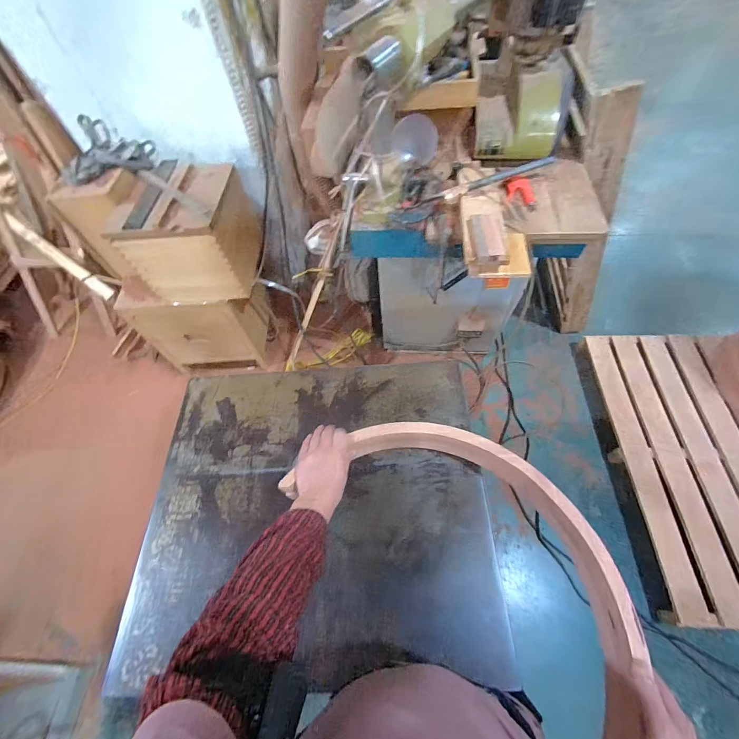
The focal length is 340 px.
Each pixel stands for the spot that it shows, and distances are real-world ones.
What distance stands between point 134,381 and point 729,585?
2.518 m

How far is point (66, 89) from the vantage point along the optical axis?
1152 mm

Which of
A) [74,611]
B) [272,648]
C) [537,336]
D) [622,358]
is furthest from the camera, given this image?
[537,336]

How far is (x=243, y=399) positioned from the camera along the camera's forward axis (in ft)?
2.549

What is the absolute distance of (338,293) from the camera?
1.673 metres

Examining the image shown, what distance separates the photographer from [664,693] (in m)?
0.397

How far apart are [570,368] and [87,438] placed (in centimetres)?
233.0

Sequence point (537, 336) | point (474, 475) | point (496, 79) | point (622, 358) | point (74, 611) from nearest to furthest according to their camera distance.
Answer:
point (474, 475), point (496, 79), point (74, 611), point (622, 358), point (537, 336)

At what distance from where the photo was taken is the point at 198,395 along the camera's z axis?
78.4 cm

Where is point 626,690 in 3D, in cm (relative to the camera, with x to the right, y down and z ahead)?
(33.0, 41.2, 43.3)

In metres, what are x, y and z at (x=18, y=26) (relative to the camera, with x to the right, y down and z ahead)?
(-1.061, -1.037, 1.020)

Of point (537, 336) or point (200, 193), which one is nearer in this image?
point (200, 193)

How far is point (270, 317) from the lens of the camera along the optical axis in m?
1.678

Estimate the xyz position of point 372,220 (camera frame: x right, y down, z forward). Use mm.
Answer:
(10, -445, 1005)

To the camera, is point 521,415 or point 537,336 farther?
point 537,336

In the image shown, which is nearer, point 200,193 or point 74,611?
point 200,193

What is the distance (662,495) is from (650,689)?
114.1 cm

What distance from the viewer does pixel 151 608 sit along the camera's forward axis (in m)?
0.573

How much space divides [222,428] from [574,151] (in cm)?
129.0

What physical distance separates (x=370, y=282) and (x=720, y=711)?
1.953m

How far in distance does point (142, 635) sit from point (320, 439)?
42.2 centimetres

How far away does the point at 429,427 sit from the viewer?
0.619 m

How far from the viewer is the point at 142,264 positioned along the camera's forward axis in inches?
46.40
